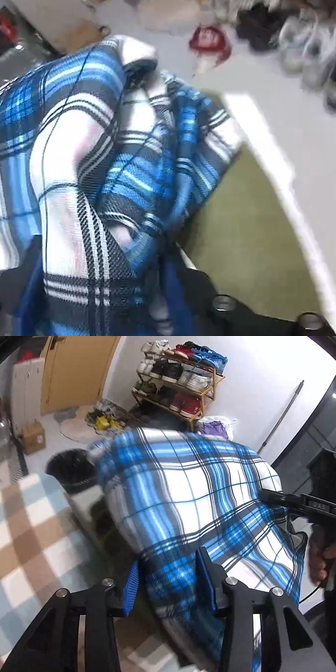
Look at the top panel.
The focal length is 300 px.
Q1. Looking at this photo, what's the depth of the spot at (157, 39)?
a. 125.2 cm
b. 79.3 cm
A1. a

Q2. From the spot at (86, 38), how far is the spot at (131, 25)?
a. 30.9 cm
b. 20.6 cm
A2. a

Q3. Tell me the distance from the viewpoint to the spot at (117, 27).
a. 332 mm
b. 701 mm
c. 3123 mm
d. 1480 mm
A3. d

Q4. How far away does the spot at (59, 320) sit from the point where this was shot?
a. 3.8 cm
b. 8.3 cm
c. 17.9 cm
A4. b

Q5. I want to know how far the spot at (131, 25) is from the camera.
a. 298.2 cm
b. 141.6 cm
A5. b

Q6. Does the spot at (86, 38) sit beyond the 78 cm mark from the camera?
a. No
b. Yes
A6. b

